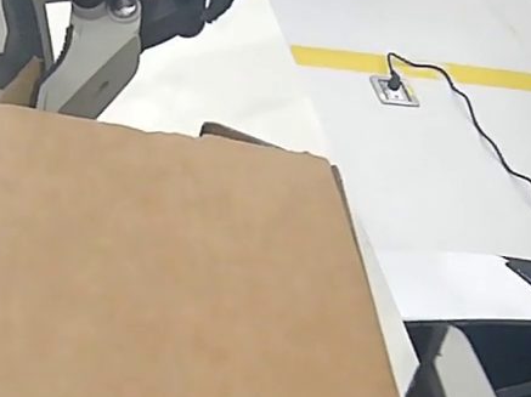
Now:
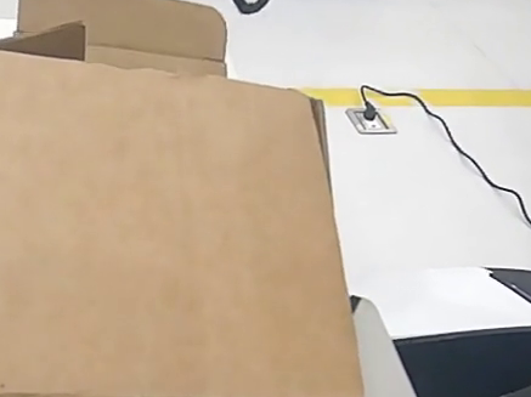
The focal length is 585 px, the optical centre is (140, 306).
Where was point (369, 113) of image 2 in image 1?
[394, 82]
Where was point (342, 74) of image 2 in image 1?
[369, 37]
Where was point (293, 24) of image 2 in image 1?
out of view
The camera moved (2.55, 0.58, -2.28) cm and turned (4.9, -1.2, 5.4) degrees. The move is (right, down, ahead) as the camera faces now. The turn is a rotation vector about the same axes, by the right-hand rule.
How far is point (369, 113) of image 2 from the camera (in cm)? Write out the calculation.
Match in image 1: (394, 82)
Lens distortion: small
With the camera's turn undone = (394, 82) rotated by (-4.9, 1.2, -5.4) degrees = (381, 113)
Shift in x = 381 - 369 = 12 px
Pixels from centre = 381 - 140 = 241 px
Depth = (focal length × move right - pixels from centre × move ahead) / shift = (585 × 2.55 - 241 × (-2.28)) / 12 = (1491.75 - (-549.48)) / 12 = 2041.23 / 12 = 170.1 cm
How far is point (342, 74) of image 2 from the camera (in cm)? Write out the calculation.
Match in image 1: (369, 37)
Lens distortion: too large to triangulate
Estimated depth ≈ 188.8 cm
